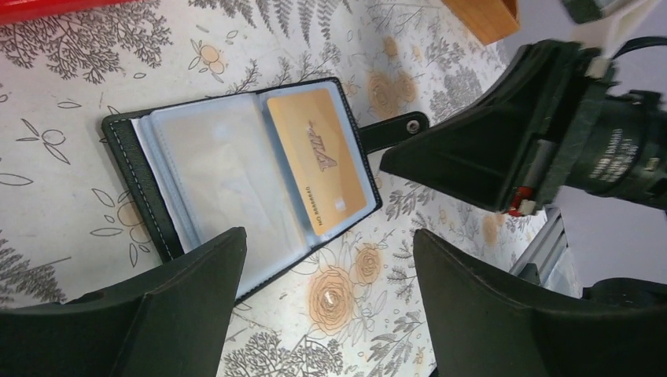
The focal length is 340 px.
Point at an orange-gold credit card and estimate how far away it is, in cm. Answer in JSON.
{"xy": [304, 114], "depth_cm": 21.0}
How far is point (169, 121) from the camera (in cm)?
15.4
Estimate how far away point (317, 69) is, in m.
0.240
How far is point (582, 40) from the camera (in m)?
0.191
